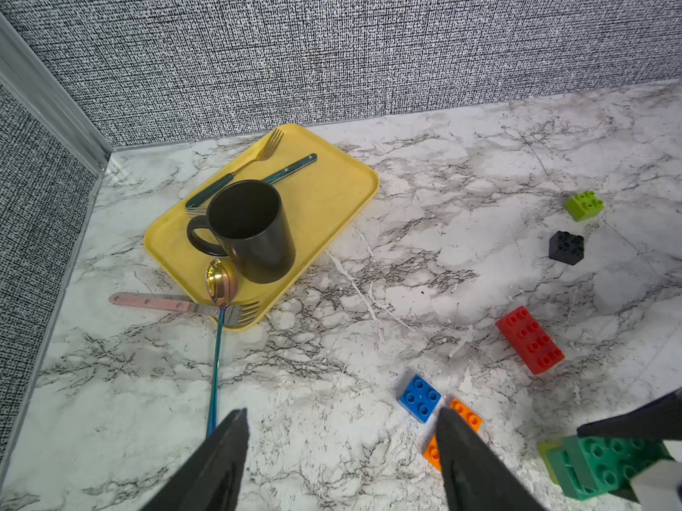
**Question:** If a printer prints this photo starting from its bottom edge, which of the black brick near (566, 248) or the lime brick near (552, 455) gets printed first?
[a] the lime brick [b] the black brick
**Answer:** a

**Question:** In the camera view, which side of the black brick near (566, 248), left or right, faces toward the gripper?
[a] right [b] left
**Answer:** b

